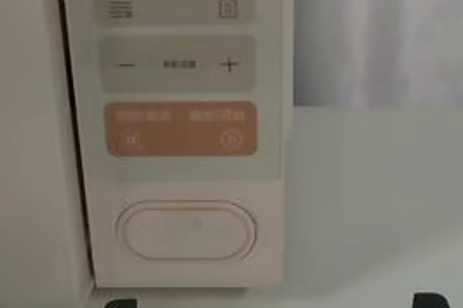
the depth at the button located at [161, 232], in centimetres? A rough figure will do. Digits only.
28

